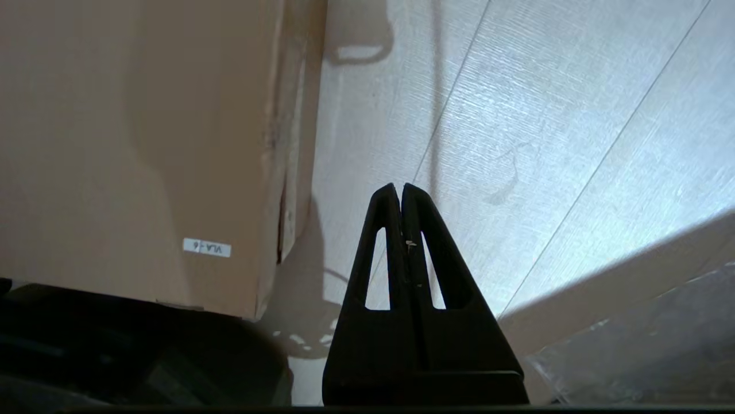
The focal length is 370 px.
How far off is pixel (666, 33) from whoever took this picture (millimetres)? 362
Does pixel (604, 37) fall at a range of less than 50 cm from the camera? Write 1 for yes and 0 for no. 1
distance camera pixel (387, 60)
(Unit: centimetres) 40.4
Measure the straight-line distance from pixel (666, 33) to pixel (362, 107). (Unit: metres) 0.316
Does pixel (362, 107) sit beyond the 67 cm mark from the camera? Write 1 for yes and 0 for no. 0
